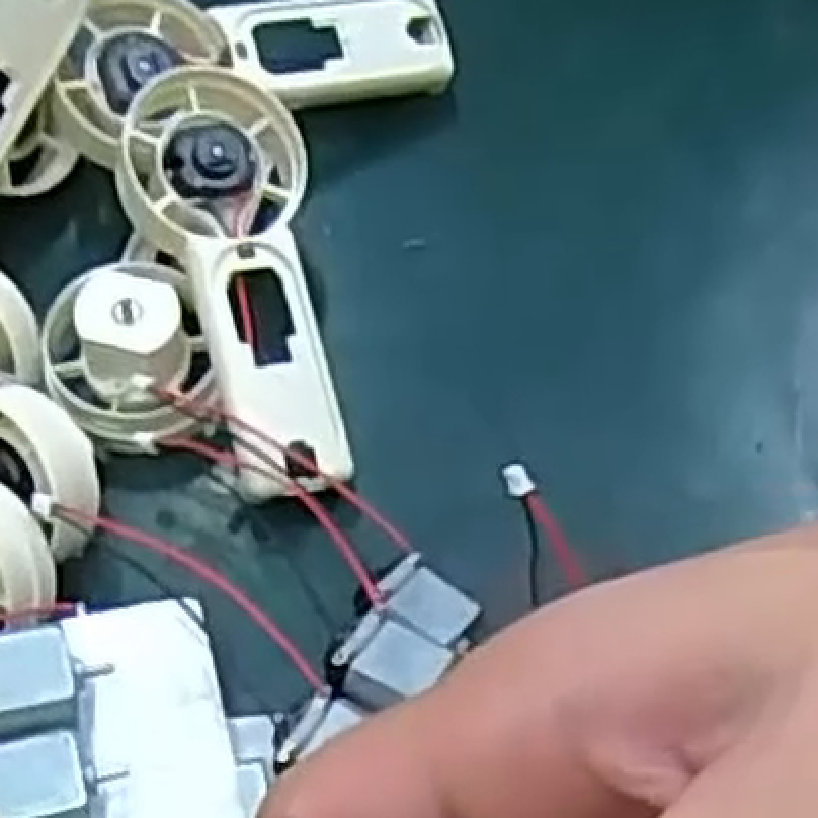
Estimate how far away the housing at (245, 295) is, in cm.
32.1
